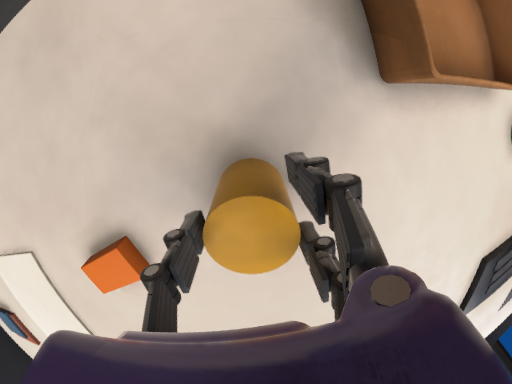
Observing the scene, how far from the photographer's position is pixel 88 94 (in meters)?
0.18

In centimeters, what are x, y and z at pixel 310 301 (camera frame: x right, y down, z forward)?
(7.8, 15.7, 28.5)

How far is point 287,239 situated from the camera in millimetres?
146

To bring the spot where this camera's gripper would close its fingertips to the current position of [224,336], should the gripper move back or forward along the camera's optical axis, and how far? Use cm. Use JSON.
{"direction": "back", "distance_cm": 10.9}

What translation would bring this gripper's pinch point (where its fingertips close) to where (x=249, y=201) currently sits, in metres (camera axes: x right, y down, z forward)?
(0.001, -0.016, -0.012)

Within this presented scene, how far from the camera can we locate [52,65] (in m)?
0.15

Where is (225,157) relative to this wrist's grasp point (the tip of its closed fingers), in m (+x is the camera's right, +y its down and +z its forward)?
(-0.024, -0.055, 0.064)

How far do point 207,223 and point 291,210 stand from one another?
55mm

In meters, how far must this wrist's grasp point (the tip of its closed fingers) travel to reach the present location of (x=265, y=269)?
0.04

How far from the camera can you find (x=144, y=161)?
207 millimetres

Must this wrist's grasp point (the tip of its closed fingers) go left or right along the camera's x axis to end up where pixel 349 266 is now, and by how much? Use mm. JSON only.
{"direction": "right", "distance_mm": 27}

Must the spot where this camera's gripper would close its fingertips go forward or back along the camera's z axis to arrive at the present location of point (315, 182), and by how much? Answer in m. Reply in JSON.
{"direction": "back", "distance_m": 0.057}

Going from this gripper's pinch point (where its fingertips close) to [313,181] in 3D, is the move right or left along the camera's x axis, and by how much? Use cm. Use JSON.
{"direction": "right", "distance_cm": 2.9}

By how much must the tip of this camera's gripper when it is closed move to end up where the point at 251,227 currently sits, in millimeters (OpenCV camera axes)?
(2, 1, -4)

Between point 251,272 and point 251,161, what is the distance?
0.09 m

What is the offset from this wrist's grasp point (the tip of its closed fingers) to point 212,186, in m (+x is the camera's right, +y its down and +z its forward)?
(-0.039, -0.027, 0.074)

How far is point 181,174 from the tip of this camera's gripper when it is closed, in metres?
0.10

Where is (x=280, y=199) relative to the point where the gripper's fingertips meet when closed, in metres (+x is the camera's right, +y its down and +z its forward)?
(0.021, -0.017, -0.005)

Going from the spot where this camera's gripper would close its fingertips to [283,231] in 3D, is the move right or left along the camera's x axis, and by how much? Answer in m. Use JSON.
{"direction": "right", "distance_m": 0.023}

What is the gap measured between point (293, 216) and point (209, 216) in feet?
0.17
